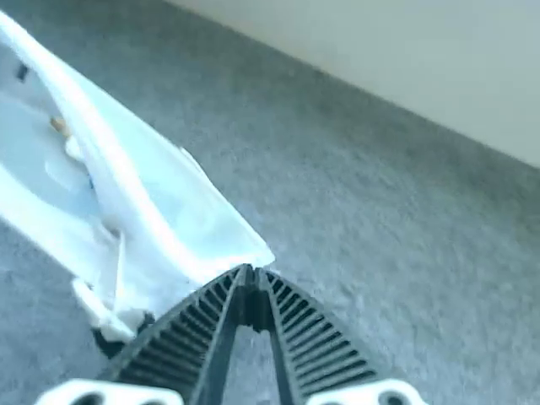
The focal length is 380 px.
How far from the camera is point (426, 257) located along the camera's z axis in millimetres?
329

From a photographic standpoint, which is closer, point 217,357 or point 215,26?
point 217,357

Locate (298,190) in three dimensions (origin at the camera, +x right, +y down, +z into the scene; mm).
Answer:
(17, -12, 361)

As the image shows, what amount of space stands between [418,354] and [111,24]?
0.531 metres

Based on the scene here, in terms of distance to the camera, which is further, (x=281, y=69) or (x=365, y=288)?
(x=281, y=69)

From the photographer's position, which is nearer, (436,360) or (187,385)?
(187,385)

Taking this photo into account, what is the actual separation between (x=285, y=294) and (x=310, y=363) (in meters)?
0.031

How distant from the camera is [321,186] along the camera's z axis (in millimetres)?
366

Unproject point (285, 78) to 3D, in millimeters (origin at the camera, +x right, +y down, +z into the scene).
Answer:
(7, -155, 471)

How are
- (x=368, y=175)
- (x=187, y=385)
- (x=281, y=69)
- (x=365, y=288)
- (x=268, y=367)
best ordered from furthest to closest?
(x=281, y=69) → (x=368, y=175) → (x=365, y=288) → (x=268, y=367) → (x=187, y=385)

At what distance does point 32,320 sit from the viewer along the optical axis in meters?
0.267

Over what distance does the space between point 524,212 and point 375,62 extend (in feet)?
0.750

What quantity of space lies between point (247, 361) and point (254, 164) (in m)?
0.187

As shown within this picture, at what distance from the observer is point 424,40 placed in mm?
406

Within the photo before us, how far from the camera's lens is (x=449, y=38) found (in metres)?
0.392

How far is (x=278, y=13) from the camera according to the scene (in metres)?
0.484

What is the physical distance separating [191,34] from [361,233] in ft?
1.197

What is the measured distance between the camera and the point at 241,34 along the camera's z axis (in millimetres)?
527

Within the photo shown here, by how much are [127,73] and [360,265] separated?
0.345 m

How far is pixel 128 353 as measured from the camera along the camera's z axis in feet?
0.286

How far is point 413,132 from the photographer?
429mm

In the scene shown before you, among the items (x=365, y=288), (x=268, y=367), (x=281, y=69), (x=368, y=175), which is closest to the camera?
(x=268, y=367)

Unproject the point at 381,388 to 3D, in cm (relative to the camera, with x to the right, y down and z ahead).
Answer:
(2.0, 3.6, 7.4)
